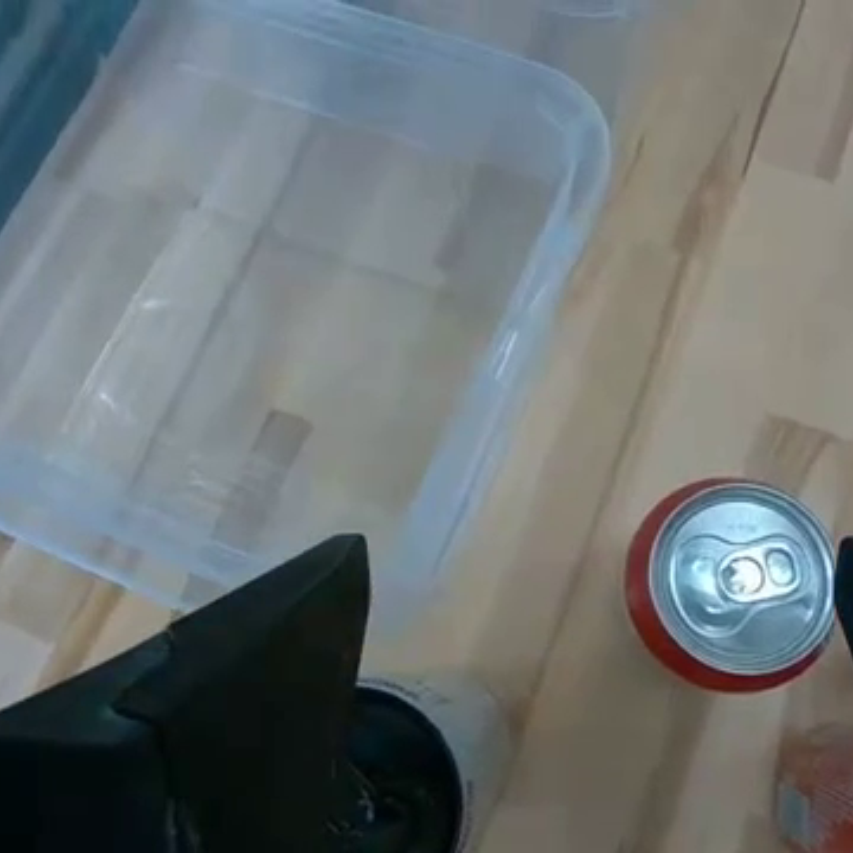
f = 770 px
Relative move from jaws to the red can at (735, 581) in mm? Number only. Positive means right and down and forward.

[+46, +60, +96]

